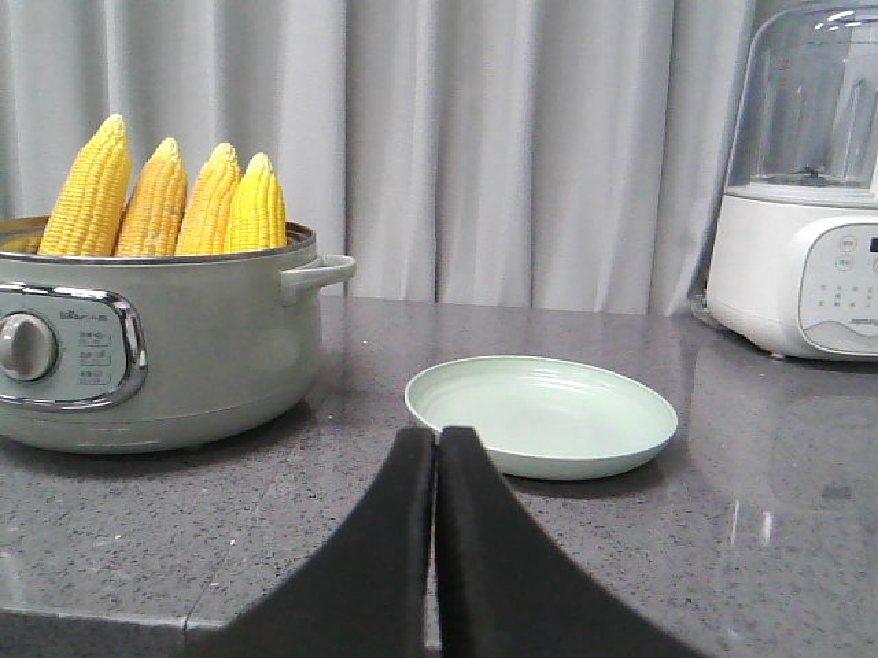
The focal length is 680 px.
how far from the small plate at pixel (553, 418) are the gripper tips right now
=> 16.5 in
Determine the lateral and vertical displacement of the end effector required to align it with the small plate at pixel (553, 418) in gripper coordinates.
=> right: 3.7 in; down: 7.7 in
